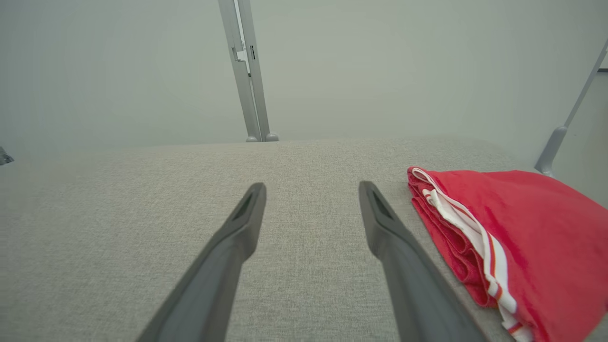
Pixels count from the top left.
[request] what's the real distance the surface at x=379, y=273 to the surface at x=411, y=216
[reply] About 0.081 m.
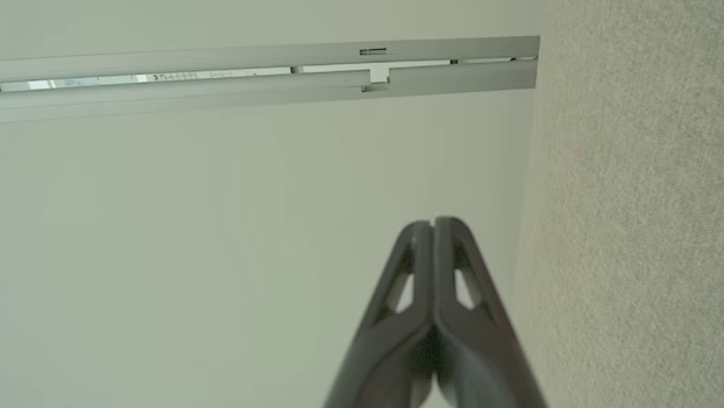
[request] what's the real distance the surface at x=111, y=70 to the surface at x=297, y=40
[reply] About 0.239 m.
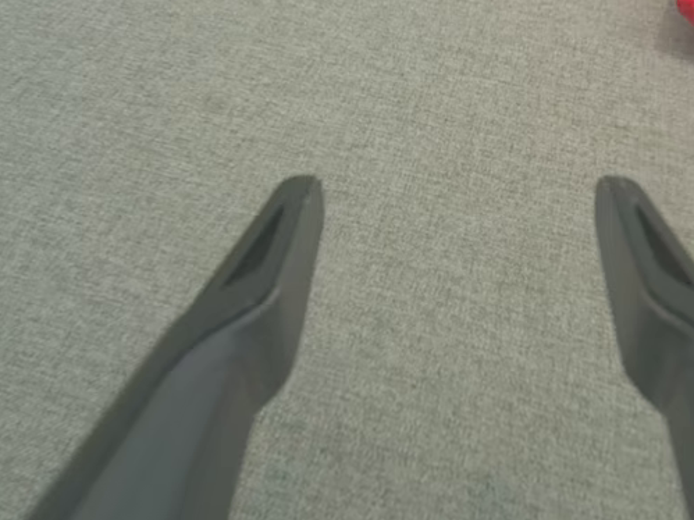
[request] what's the real distance the surface at x=406, y=442 to the surface at x=71, y=324
[reply] About 0.089 m.
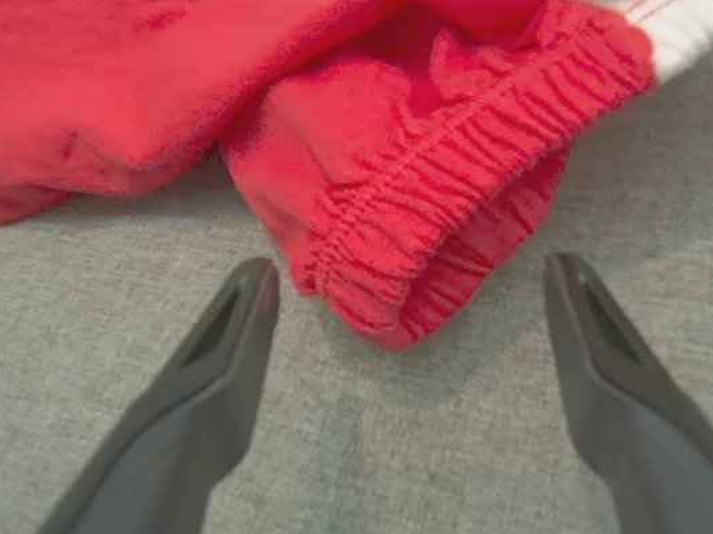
[request] what's the real distance the surface at x=213, y=344 to the surface at x=295, y=161
[reply] About 0.050 m.
